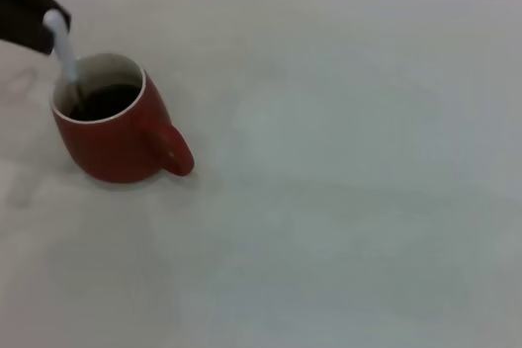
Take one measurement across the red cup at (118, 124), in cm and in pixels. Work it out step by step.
True size ≈ 9.4 cm
Opposite edges: (69, 151), (161, 101)
Size in pixels = √((161 - 69)² + (151 - 101)²) = 105 px
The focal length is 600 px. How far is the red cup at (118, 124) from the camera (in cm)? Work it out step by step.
Depth = focal length × true size / size in pixels = 600 × 9.4 / 105 = 53.7 cm
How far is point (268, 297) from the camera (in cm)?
52.5
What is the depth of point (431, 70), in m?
0.65
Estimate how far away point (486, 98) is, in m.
0.64
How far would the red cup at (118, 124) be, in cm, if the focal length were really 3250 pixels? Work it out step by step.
Depth = focal length × true size / size in pixels = 3250 × 9.4 / 105 = 291.0 cm
